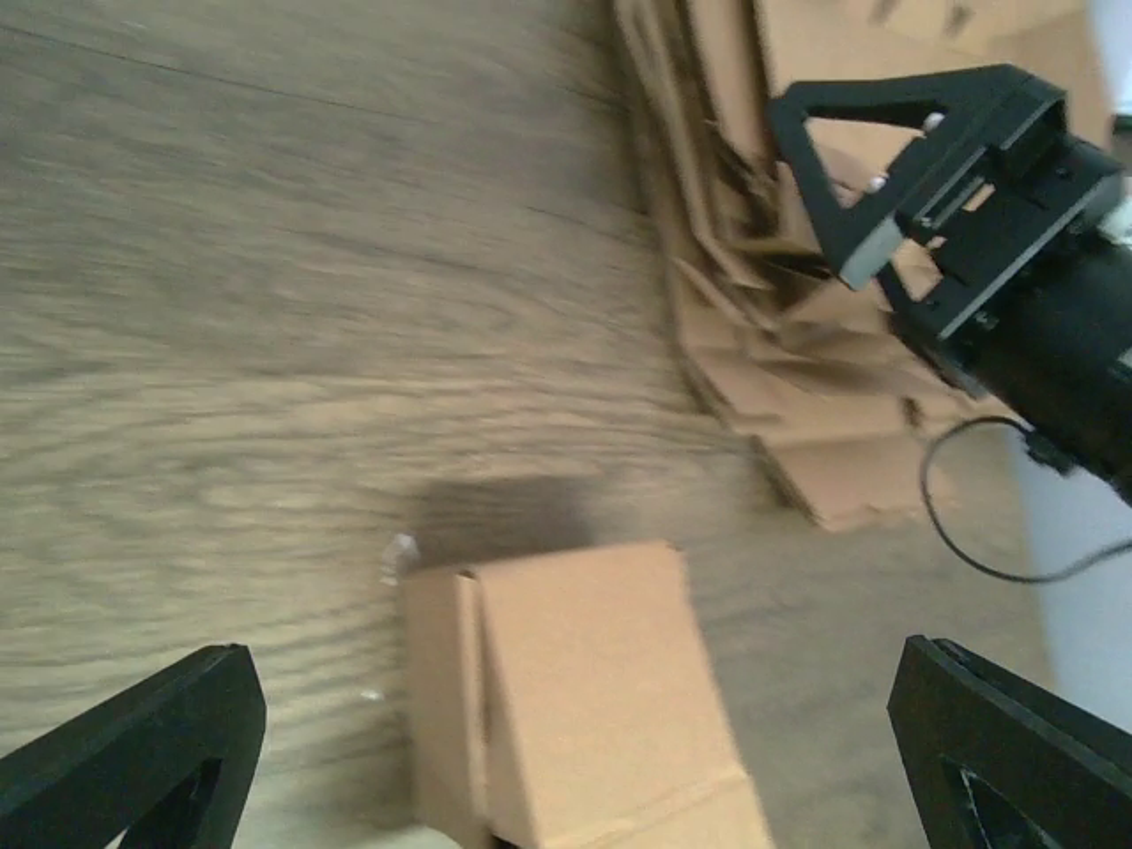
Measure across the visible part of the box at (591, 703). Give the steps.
Real size ≈ 13.0 cm
Opposite edges: (411, 716), (718, 694)
Apparent size = sqrt((718 - 411)^2 + (716 - 694)^2) = 308 px
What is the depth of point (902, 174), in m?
0.189
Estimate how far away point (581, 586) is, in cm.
28.1
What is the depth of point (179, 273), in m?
0.281
